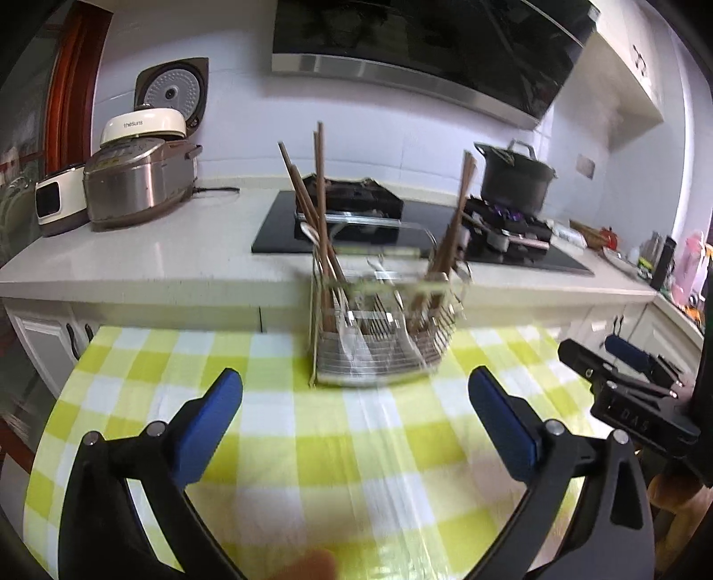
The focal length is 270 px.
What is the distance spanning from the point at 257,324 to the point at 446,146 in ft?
2.76

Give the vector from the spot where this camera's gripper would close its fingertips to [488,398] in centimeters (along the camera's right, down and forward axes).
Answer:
(5.3, 0.6, -3.7)

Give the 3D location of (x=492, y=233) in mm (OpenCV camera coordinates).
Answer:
(270, -119, 486)

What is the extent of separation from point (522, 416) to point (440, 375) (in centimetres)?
28.2

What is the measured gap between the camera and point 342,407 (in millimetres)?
284

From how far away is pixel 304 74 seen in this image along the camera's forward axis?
61.2cm

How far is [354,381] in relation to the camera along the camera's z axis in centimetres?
29.2

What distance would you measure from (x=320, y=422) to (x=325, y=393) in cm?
4.0

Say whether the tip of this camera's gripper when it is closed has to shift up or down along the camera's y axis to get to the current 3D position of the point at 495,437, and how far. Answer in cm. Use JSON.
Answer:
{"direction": "down", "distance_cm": 2.0}

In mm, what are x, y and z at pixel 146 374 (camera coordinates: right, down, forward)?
(-266, 102, 265)

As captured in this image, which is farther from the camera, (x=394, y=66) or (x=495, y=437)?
(x=394, y=66)

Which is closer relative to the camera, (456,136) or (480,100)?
(480,100)

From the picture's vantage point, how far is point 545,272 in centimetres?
46.1

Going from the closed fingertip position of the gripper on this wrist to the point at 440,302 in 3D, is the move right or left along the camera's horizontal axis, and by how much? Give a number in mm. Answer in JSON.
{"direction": "right", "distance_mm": 84}

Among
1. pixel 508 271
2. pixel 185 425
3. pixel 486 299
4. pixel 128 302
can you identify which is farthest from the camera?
pixel 508 271

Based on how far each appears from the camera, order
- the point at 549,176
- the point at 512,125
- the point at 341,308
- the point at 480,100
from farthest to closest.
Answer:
the point at 512,125 → the point at 480,100 → the point at 549,176 → the point at 341,308

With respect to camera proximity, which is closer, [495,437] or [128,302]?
[495,437]

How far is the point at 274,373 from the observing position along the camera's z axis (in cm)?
31.4

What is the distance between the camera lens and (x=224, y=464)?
20.1cm

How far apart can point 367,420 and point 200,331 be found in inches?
10.40

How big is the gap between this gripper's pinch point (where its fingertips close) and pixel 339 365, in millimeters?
165

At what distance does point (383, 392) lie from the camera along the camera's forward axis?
12.18 inches

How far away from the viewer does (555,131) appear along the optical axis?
2.627ft

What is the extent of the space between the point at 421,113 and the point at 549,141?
0.63 m

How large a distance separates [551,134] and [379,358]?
1229mm

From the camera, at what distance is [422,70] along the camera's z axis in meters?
0.57

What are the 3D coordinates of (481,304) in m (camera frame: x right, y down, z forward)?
(0.191, 0.017, 0.386)
